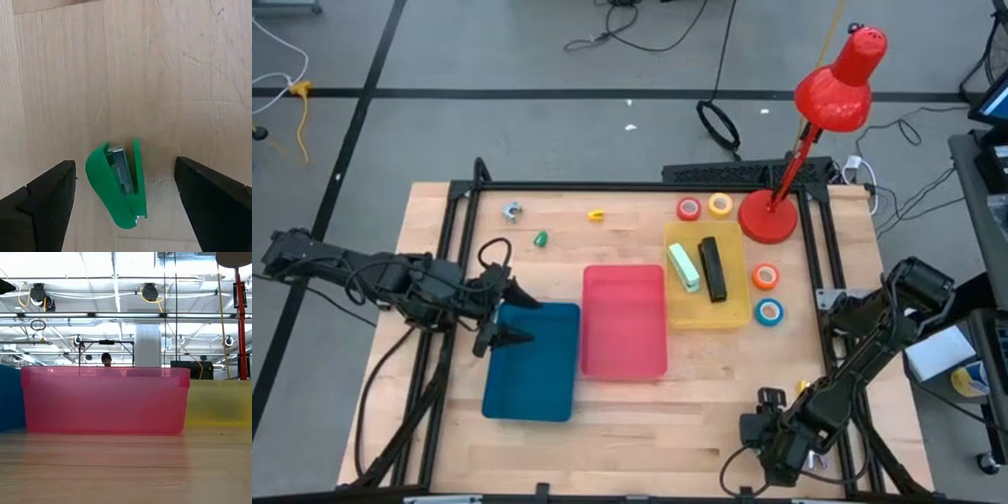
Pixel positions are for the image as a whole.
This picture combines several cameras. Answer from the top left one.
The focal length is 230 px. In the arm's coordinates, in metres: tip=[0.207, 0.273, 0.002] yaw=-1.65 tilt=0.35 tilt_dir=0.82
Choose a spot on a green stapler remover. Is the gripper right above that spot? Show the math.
Green stapler remover: at (120, 183)
Spot straight below the gripper: (124, 166)
Error right in the picture ~ -0.001 m
Error up in the picture ~ -0.005 m
Picture right, in the arm's axes = (cos(yaw), sin(yaw)) = (cos(-1.65), sin(-1.65)) = (-0.079, -0.997)
Picture up, in the arm's axes = (-sin(yaw), cos(yaw)) = (0.997, -0.079)
Move = error right * picture right + error up * picture up = -0.001 * (-0.079, -0.997) + (-0.005) * (0.997, -0.079) = (-0.005, 0.001) m
Goal = tip + move = (0.207, 0.273) + (-0.005, 0.001) = (0.202, 0.274) m
Distance to move = sqrt((-0.005)**2 + 0.001**2) = 0.005 m
Lined up (within 0.02 m)? 0.005 < 0.02, so yes
